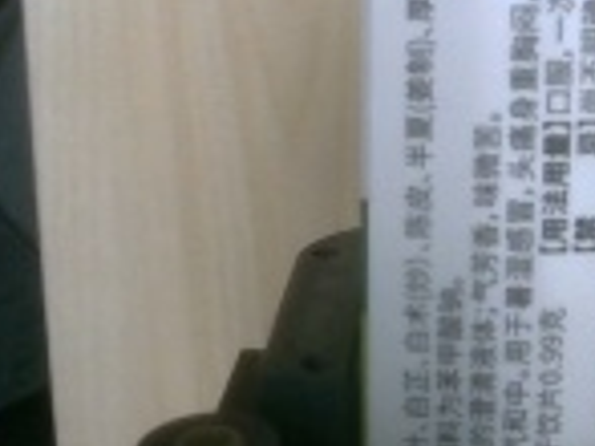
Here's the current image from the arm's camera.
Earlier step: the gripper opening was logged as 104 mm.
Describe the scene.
A blurry close-up shows a white surface with sideways Chinese text on the right, which looks like medicine packaging. Behind it is a pale wood-grain surface, with a dark gripper part at the bottom. The left edge of the view is dark.

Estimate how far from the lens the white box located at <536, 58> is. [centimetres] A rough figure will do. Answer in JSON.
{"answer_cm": 7}

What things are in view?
White printed packaging, pale wood-grain surface, dark gripper part.

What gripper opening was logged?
104 mm.

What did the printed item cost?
Can't tell from the photo.

